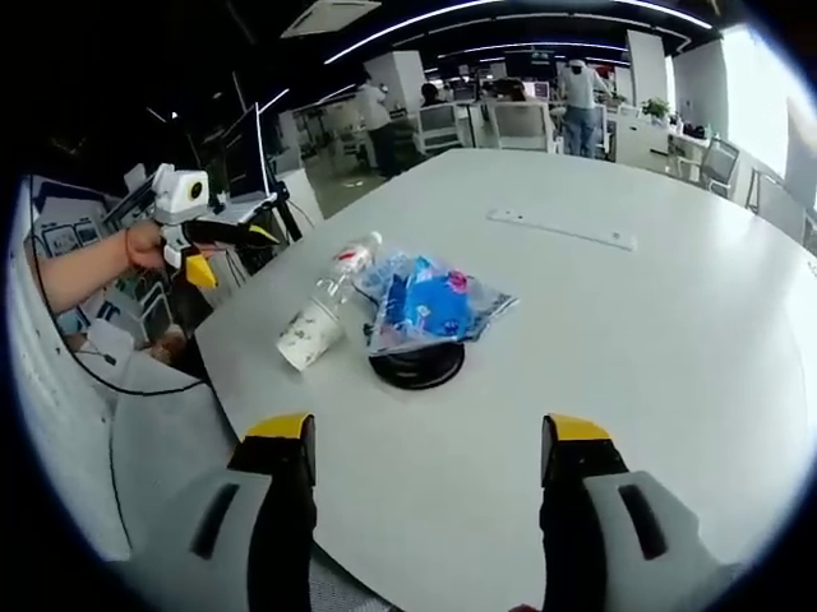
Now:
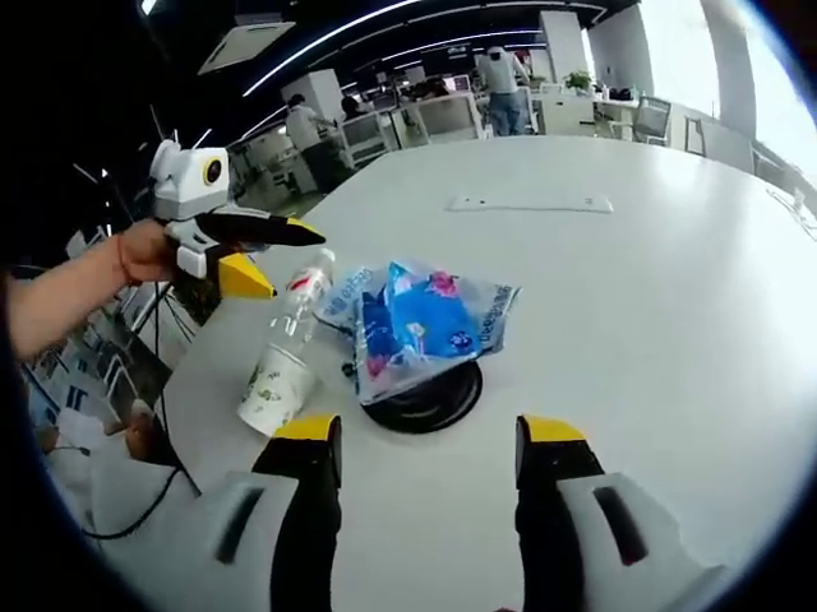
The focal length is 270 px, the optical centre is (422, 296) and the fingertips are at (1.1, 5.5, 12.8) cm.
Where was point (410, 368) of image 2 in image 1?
[407, 336]
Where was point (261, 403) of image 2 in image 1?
[294, 339]
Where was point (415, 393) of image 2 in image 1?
[409, 357]
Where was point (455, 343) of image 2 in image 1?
[445, 326]
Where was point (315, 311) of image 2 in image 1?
[355, 281]
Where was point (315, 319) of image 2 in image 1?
[353, 287]
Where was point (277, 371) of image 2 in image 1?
[313, 319]
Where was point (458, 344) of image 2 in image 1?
[447, 328]
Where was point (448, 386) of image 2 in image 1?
[433, 357]
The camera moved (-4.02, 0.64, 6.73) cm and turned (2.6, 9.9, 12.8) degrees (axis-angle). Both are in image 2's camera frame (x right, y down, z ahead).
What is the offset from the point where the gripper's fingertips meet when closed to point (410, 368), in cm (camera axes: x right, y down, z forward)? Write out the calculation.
Match in image 1: (407, 336)
Lens distortion: small
Corrected for the turn = (407, 336) rotated by (-2.6, -9.9, -12.8) degrees = (370, 357)
Shift in x = 370 − 410 = -40 px
Pixels from centre = 370 − 422 = -52 px
Depth = (focal length × move right − pixels from centre × move ahead) / shift = (270 × (-4.02) − (-52) × 6.73) / (-40) = (-1085.4 − (-349.96)) / (-40) = -735.44 / (-40) = 18.4 cm
Right of the camera ≈ -0.8 cm
Down from the camera ≈ 5.1 cm
Offset = (right, down, depth) − fingertips = (-0.8, 5.1, 18.4) − (1.1, 5.5, 12.8) = (-1.9, -0.4, 5.6) cm
If I closed now, would that point be between the fingertips? no
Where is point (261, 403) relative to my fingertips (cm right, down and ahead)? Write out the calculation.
Match in image 1: (294, 339)
Lens distortion: too large to triangulate
Depth ≈ 19.9 cm
Right of the camera ≈ -14.6 cm
Down from the camera ≈ 9.7 cm
Offset = (right, down, depth) − fingertips = (-14.6, 9.7, 19.9) − (1.1, 5.5, 12.8) = (-15.7, 4.2, 7.1) cm
If I closed now, would that point be between the fingertips? no
